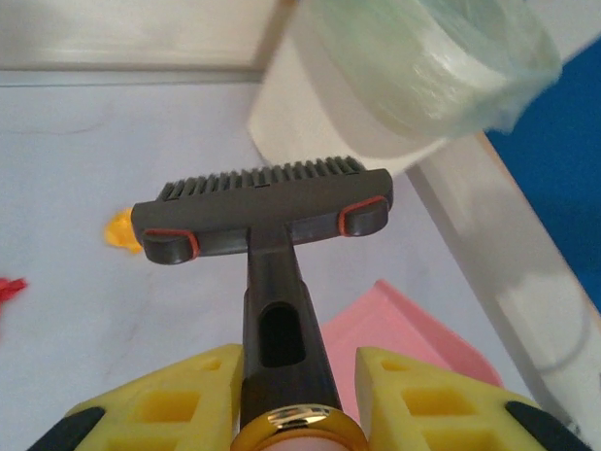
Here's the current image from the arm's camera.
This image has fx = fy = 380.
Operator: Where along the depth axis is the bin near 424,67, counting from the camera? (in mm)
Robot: Looks like 310 millimeters.
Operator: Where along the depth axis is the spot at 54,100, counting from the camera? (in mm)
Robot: Looks like 436 millimeters.
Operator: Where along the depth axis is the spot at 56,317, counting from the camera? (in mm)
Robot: Looks like 349 millimeters.
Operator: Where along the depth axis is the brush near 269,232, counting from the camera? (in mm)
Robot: Looks like 159 millimeters.
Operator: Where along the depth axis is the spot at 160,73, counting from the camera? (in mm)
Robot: Looks like 532 millimeters.
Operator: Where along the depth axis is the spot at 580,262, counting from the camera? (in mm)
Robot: Looks like 569 millimeters.
